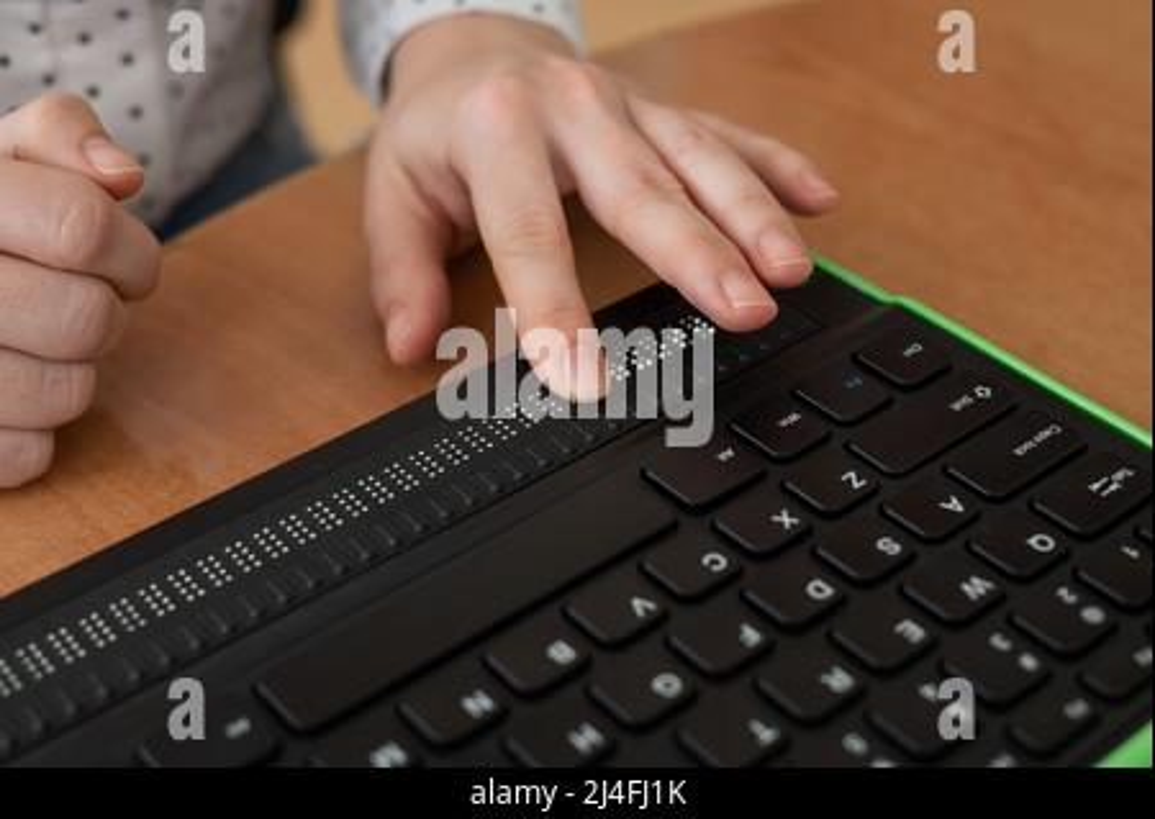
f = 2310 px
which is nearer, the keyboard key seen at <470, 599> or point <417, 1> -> keyboard key seen at <470, 599>
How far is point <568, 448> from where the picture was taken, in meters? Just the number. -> 0.507
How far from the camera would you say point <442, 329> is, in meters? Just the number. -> 0.574
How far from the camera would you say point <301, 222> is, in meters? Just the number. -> 0.625
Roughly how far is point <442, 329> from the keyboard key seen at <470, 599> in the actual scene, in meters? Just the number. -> 0.122
